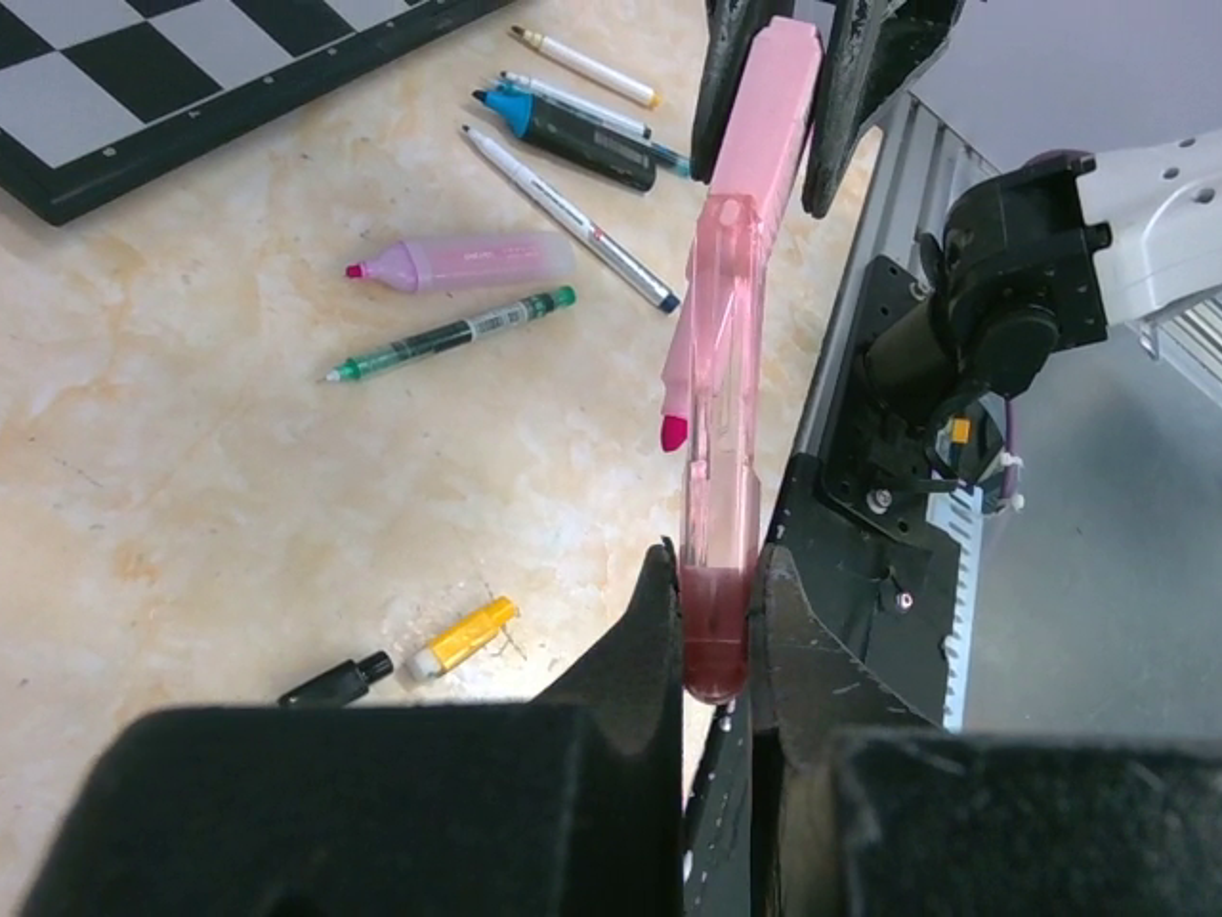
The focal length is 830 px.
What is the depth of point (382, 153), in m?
0.366
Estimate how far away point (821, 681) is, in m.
0.087
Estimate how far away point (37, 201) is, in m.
0.260
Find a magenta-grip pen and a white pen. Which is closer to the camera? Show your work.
Magenta-grip pen: pixel (461, 262), depth ≈ 34.9 cm
White pen: pixel (562, 211), depth ≈ 40.1 cm
Compare the depths: 34.9 < 40.1
Answer: magenta-grip pen
